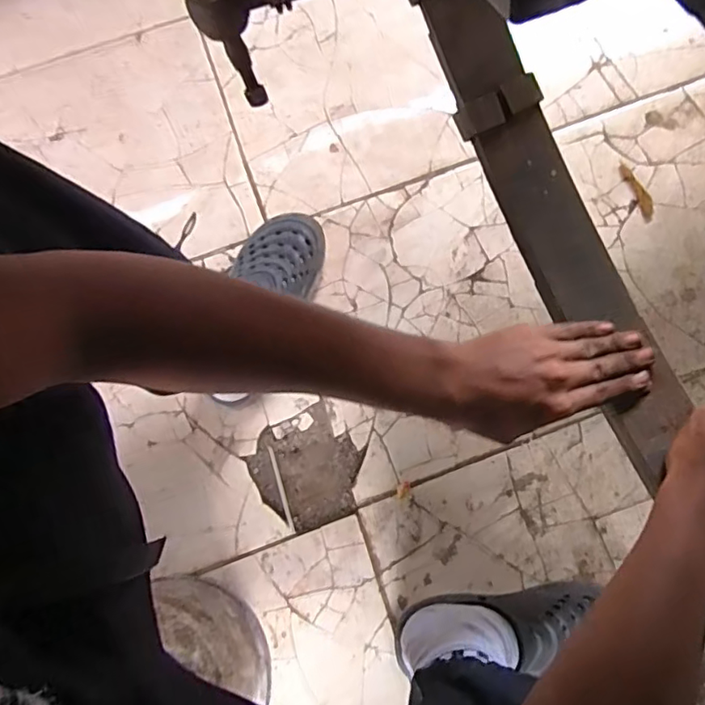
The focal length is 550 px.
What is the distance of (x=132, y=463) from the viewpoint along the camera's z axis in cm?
74.0

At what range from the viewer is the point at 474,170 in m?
0.768

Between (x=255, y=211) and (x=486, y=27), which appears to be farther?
(x=255, y=211)

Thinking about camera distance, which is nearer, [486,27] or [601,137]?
[486,27]

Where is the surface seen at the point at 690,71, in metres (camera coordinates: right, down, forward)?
(0.501, -0.417, 0.737)

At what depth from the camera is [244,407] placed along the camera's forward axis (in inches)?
29.57

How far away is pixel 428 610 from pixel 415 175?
568mm

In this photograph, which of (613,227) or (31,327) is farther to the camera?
(613,227)

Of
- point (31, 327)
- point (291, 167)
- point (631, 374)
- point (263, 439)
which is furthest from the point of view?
point (291, 167)

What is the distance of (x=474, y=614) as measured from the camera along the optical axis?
1.862 ft

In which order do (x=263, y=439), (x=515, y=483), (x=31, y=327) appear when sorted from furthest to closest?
(x=263, y=439), (x=515, y=483), (x=31, y=327)

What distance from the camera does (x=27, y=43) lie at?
90.2cm

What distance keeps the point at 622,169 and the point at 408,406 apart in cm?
56.1

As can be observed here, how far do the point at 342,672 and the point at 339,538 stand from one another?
0.466 ft

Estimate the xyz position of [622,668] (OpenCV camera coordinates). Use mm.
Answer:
(149, 174, 288)

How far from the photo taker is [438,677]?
49.5 centimetres

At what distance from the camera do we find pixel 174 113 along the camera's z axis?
85.2cm

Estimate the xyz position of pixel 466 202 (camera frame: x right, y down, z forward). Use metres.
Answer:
(0.166, -0.214, 0.766)

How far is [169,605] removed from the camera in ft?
2.004

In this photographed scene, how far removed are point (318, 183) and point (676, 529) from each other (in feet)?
2.088

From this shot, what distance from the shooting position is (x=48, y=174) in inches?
18.63

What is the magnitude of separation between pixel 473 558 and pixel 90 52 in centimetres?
91.1

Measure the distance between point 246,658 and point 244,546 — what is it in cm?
12.2
